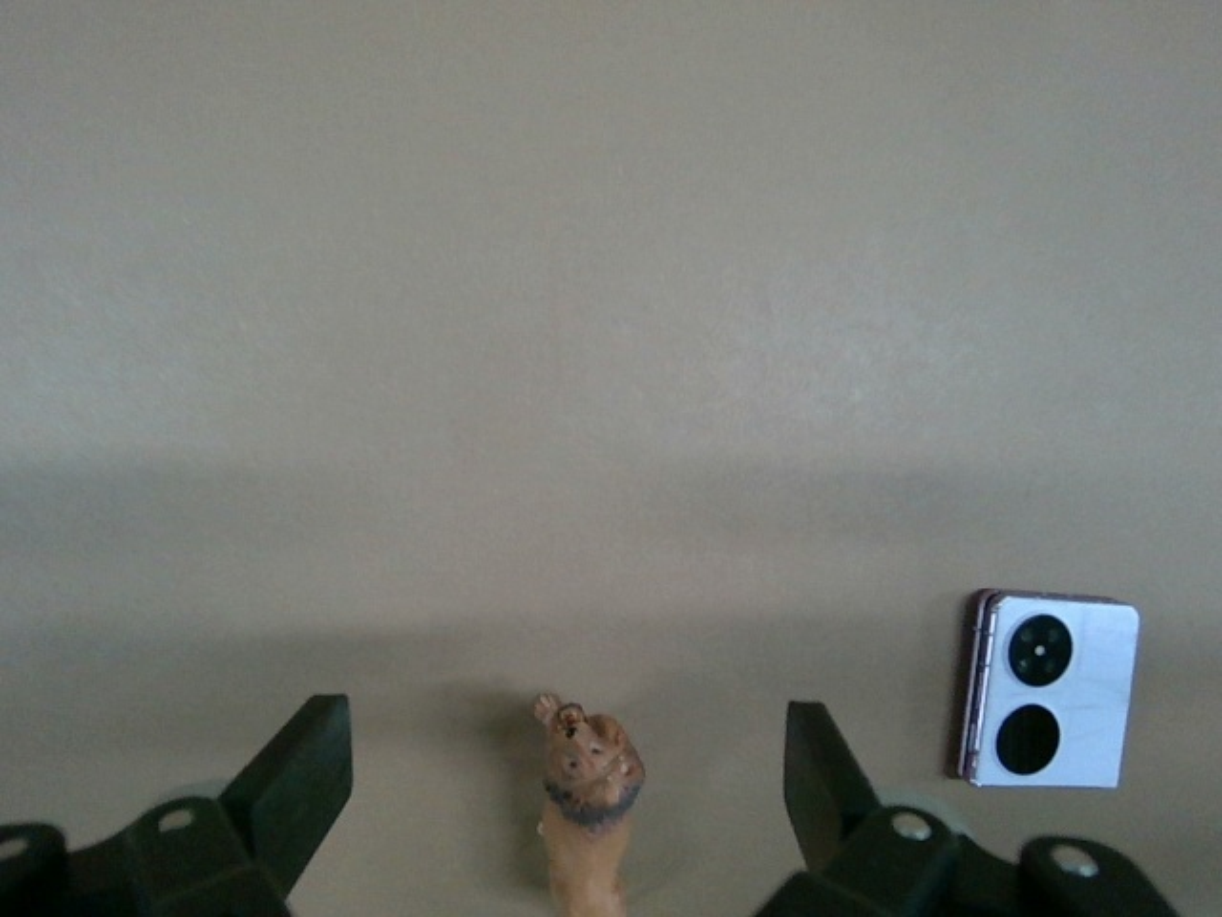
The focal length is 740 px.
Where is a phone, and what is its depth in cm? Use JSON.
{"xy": [1054, 658], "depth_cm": 32.1}
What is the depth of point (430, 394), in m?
0.28
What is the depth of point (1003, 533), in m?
0.33
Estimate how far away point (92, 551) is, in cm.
26.6
